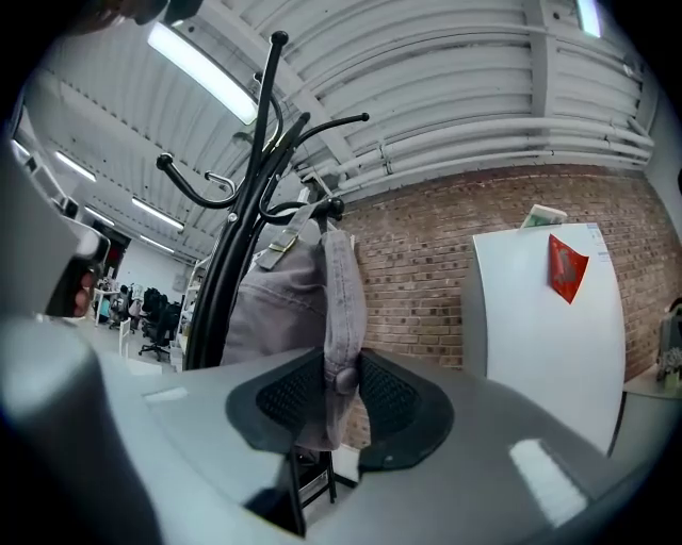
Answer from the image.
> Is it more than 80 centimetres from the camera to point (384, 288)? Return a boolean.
true
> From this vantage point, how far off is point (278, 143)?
~24.8 centimetres
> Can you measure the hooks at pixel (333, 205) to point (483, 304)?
~45.7 centimetres
